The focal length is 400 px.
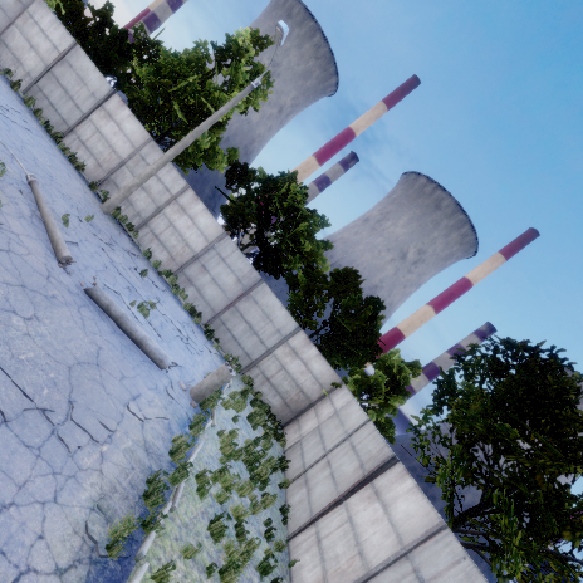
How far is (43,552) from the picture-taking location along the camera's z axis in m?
4.24

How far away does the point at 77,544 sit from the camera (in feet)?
15.5

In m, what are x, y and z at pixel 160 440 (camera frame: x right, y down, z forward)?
(-2.85, 3.21, 8.30)

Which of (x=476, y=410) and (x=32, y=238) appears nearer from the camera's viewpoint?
(x=32, y=238)

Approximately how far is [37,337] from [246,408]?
10587mm

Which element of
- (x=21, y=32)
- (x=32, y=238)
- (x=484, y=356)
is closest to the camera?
(x=32, y=238)

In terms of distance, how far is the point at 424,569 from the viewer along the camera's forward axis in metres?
7.38

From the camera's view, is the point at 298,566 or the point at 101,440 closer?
the point at 101,440

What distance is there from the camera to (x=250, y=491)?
1007 centimetres

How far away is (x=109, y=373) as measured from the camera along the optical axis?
8.29 metres

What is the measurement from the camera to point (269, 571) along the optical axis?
27.3 feet

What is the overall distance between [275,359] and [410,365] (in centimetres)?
651

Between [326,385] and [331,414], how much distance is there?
101 inches

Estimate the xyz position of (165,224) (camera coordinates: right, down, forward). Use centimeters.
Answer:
(-623, -327, 1914)

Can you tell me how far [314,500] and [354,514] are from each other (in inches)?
77.2

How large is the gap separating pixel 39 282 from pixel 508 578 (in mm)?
13306

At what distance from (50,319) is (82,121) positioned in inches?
600

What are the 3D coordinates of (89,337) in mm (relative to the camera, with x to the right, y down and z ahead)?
(-4566, 1034, 8578)

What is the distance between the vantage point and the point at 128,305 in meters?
11.9

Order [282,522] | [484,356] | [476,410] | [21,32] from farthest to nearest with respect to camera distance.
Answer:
[21,32] > [476,410] > [484,356] > [282,522]

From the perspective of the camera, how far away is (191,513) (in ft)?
24.6

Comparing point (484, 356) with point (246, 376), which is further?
point (246, 376)

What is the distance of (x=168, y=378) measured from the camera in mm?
11050
